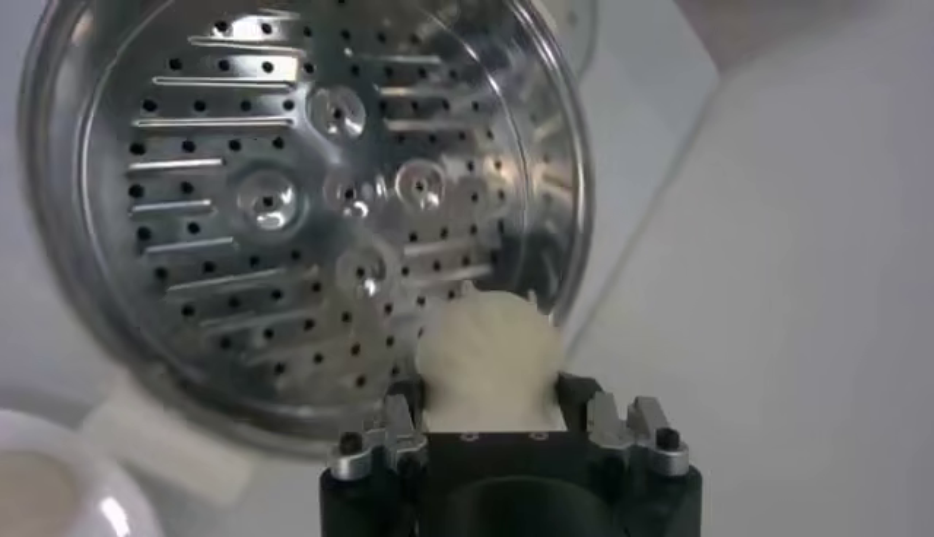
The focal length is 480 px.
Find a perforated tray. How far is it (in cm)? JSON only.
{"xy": [314, 205], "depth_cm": 31.9}
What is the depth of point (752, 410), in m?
0.44
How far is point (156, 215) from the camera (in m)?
0.28
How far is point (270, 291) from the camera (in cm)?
30.8
